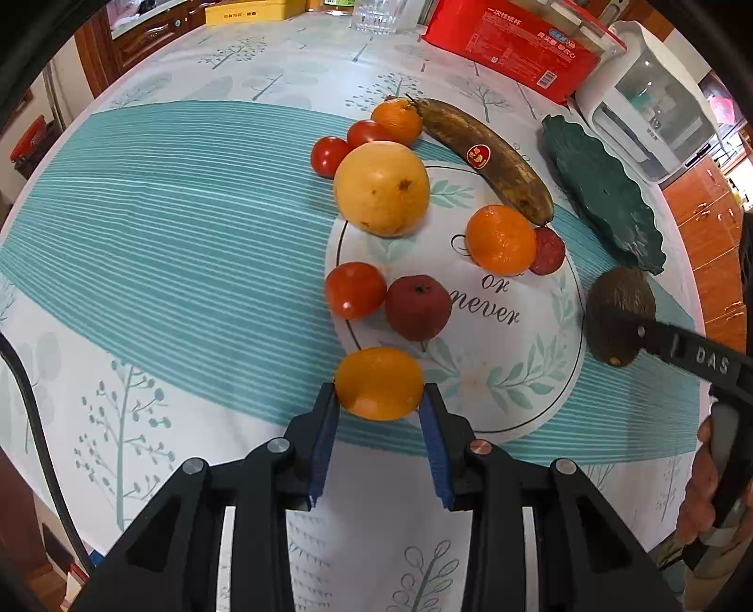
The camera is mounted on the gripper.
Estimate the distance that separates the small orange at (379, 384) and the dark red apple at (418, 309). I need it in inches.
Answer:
1.7in
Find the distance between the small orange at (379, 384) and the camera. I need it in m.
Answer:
0.107m
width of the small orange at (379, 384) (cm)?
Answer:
3.6cm
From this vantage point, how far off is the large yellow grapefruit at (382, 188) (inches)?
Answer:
5.1in
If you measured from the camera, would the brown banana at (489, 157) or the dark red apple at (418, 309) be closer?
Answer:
the dark red apple
